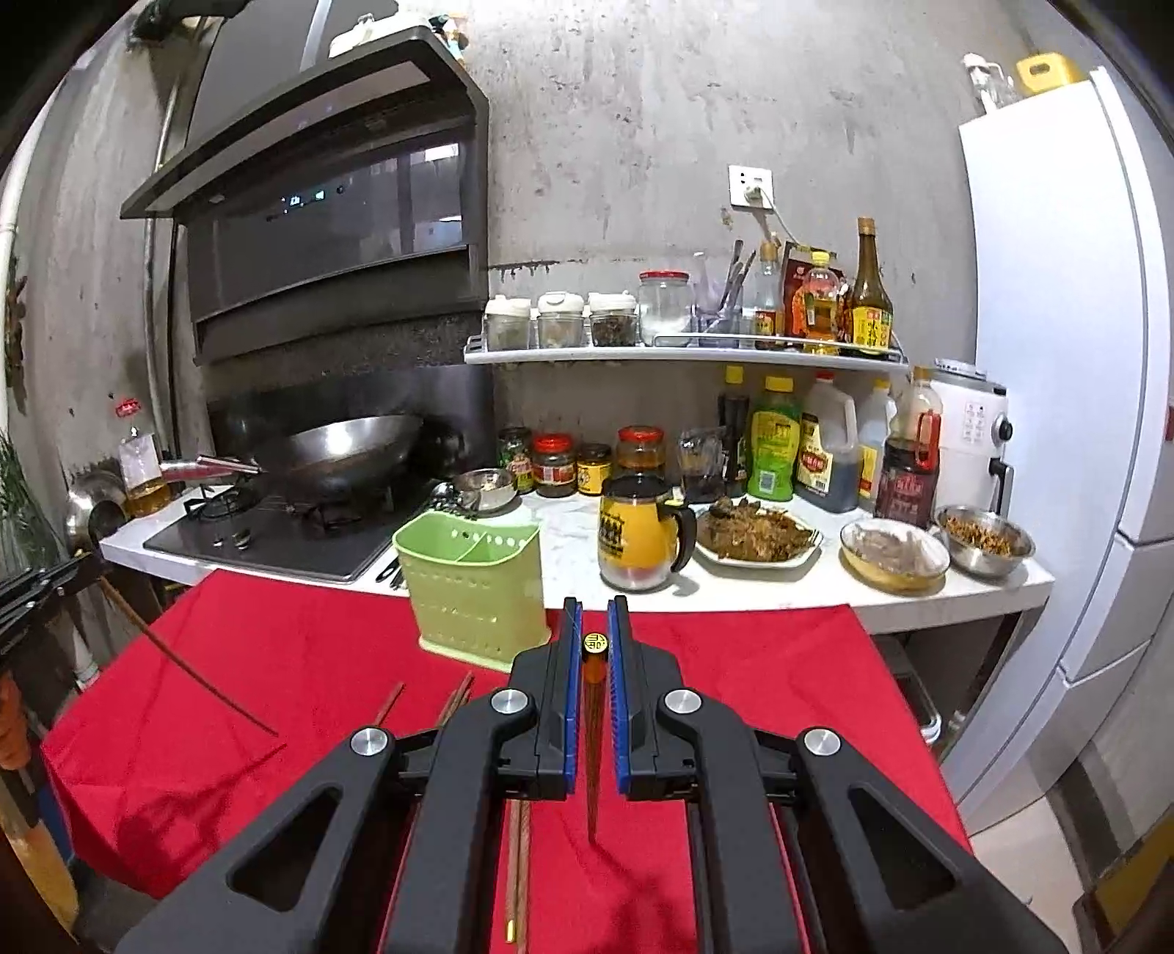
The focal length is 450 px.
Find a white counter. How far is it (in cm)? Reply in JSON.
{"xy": [734, 580], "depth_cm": 58.2}
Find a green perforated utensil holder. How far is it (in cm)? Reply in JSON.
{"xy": [478, 584], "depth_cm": 39.9}
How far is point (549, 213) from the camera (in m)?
0.733
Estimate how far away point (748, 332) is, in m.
0.703
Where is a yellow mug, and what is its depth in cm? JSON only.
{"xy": [639, 536], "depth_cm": 53.0}
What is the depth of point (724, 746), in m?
0.062
